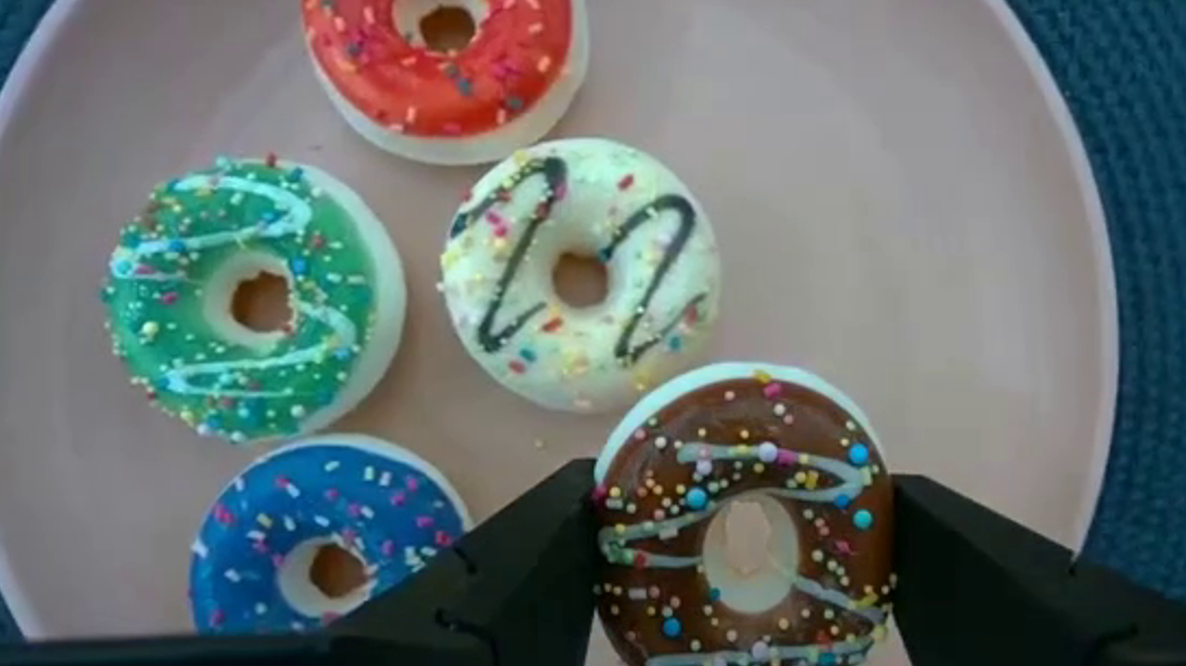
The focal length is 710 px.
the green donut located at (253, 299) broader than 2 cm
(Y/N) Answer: Y
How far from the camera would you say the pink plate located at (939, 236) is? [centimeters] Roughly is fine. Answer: 14 cm
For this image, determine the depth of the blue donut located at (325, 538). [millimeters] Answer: 120 mm
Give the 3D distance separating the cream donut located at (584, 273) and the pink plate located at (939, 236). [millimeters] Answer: 70 mm
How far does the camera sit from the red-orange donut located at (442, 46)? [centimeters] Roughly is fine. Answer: 13 cm
